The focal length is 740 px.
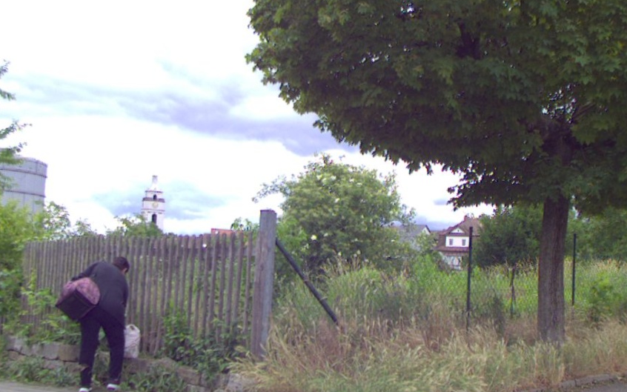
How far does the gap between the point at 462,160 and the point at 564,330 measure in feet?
8.99

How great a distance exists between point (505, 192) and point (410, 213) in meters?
11.4

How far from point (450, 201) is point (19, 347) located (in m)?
6.26

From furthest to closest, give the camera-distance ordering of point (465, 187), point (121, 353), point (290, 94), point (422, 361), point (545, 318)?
point (465, 187), point (545, 318), point (290, 94), point (121, 353), point (422, 361)

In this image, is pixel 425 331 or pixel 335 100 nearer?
pixel 425 331

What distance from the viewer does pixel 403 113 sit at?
8.13 metres

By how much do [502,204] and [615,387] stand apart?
355 cm

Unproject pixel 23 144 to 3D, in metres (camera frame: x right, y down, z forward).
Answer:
(-5.50, -0.93, 13.75)

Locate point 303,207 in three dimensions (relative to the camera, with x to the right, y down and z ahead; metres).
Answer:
(-0.30, 0.32, 21.43)

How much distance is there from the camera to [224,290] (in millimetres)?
7177

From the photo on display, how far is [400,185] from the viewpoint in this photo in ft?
74.6

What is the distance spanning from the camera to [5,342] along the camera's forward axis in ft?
33.2

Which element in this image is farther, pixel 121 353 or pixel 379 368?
pixel 121 353

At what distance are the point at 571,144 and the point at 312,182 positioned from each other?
44.0 ft

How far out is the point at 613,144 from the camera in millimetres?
9190

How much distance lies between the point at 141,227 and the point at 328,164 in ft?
20.2

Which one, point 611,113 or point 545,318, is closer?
point 611,113

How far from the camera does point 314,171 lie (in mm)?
23926

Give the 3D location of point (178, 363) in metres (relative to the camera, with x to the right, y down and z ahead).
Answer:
(-1.36, 1.62, 7.23)

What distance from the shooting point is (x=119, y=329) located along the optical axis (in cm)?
729

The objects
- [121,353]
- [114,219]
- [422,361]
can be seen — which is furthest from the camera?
[114,219]

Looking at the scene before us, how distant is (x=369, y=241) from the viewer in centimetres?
2116

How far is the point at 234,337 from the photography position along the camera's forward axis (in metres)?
6.70
